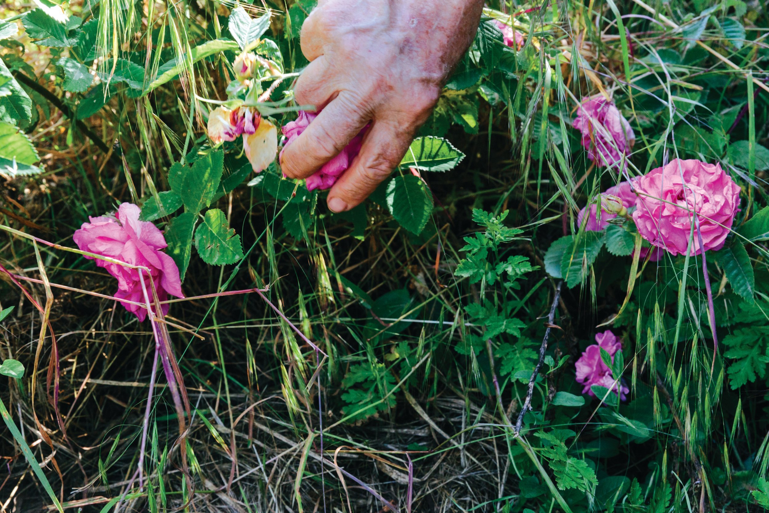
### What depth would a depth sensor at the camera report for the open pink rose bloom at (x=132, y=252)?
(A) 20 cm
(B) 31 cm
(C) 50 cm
(C) 50 cm

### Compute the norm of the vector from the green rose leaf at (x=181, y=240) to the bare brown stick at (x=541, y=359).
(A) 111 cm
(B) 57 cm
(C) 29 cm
(C) 29 cm

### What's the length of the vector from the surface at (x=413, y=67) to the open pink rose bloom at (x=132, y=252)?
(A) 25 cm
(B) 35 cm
(A) 25 cm

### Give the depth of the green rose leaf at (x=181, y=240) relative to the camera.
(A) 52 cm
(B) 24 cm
(A) 52 cm

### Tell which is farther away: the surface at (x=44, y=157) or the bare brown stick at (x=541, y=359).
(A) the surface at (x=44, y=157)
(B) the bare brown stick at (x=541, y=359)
(A) the surface at (x=44, y=157)

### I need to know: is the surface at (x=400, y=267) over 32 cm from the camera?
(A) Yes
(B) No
(A) Yes

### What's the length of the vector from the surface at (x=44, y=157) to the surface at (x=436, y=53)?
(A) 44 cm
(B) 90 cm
(A) 44 cm

